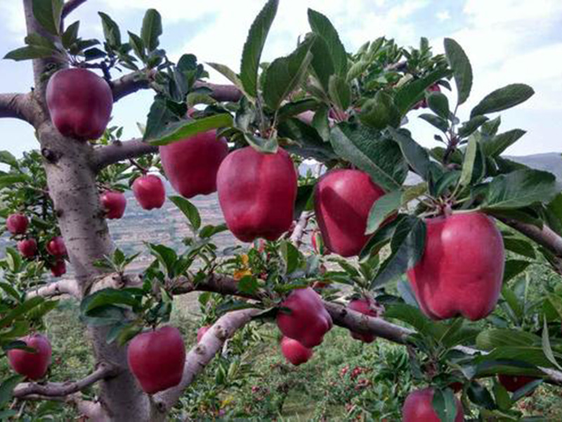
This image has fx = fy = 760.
1. Tell me the width of the red apple at x=460, y=267 in the real world.
1) 17.0 cm 2) 4.6 cm 3) 7.1 cm 4) 11.0 cm
3)
2. The red apple at x=460, y=267 and the green leaf at x=191, y=128: distance?
1) 118.6 cm 2) 54.9 cm 3) 25.5 cm
3)
